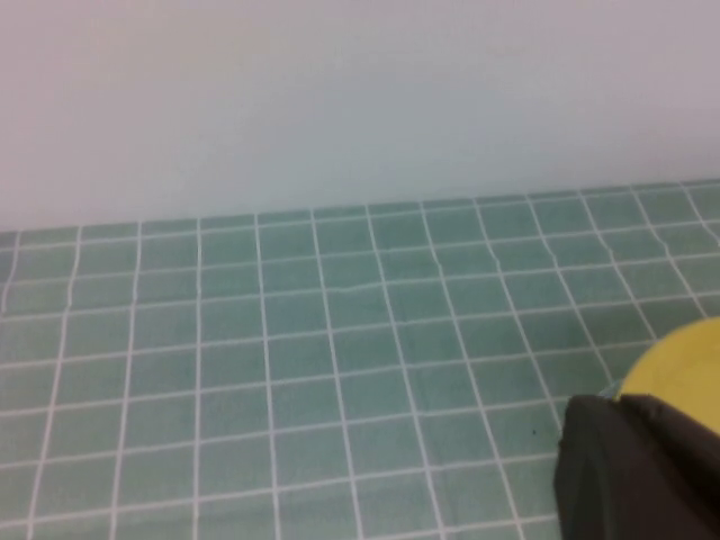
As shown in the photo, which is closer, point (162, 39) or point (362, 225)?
point (162, 39)

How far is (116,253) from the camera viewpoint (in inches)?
21.71

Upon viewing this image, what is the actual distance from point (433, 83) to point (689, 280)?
0.804 feet

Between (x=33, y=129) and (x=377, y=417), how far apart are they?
0.309 metres

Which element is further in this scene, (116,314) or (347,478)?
(116,314)

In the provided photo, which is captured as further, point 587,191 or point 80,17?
point 587,191

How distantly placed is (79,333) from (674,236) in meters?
0.468

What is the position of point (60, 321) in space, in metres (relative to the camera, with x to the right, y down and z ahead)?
(-0.215, 0.031, 0.506)

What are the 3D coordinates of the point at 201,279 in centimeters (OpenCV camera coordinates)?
(-11.7, 0.1, 53.2)

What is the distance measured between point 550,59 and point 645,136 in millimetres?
128

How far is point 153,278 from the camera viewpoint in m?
0.534

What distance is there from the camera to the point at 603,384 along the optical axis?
461 millimetres

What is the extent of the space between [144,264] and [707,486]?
1.650ft

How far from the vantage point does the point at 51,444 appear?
44.0 cm

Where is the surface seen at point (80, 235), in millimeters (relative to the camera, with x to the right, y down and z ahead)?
(-223, -36, 564)

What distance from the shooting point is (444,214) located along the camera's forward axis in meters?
0.578

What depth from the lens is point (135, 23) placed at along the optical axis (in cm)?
42.4

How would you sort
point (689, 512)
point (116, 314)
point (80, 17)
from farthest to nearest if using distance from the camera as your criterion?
point (116, 314)
point (80, 17)
point (689, 512)

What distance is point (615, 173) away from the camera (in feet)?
1.931

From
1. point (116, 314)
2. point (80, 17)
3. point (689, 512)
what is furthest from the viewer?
point (116, 314)

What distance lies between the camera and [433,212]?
581 millimetres

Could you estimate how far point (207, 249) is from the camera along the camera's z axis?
554 mm

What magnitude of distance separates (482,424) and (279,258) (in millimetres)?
209
